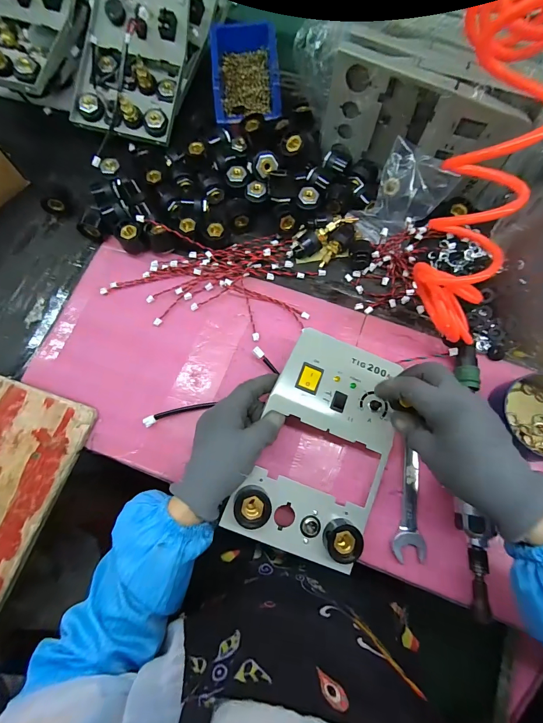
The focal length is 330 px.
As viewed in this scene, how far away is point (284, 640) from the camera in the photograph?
266 mm

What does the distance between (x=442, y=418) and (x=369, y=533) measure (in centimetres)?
17.5

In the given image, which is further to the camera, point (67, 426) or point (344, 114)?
point (344, 114)

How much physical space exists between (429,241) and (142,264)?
16.00 inches

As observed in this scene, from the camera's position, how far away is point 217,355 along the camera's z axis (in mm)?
436

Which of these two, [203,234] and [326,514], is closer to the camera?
[326,514]

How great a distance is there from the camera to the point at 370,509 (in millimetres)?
368

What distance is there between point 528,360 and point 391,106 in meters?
0.374

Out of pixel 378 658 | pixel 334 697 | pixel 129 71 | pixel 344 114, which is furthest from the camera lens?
pixel 129 71

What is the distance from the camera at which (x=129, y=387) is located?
0.422m

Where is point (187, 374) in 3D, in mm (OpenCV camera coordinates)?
(-107, 17, 426)

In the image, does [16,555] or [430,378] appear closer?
[430,378]

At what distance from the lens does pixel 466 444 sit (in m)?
0.261

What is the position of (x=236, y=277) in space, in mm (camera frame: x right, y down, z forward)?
(-48, -115, 459)

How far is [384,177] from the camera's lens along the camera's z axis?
45.2cm

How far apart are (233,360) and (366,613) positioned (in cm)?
37.7

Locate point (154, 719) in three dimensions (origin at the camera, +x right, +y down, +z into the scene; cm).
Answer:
(-7.5, 22.8, 21.4)

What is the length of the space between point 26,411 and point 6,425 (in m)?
0.027

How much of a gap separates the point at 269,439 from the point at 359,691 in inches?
7.76

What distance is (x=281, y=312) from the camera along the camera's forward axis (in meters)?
0.444

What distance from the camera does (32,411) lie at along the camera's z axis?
1.336 ft

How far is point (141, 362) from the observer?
0.432 meters

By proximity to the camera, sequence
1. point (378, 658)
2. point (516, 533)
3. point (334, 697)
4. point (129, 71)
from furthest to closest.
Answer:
point (129, 71), point (378, 658), point (516, 533), point (334, 697)
